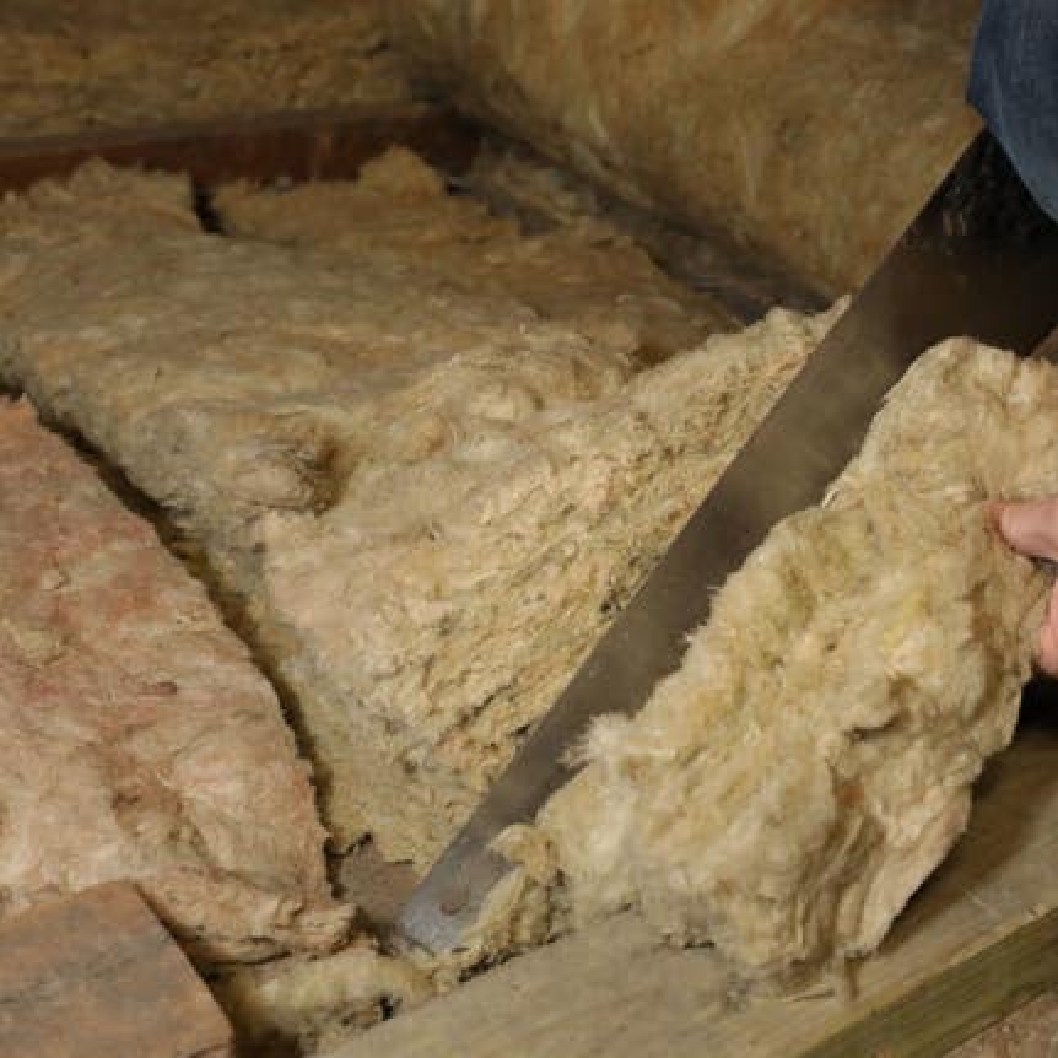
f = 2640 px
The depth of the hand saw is 1.3 m.
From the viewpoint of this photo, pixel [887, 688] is 1.2 m away.
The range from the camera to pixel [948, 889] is 1.2 m.
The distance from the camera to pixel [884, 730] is 1.2 m.
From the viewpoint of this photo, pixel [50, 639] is 1.3 m away.
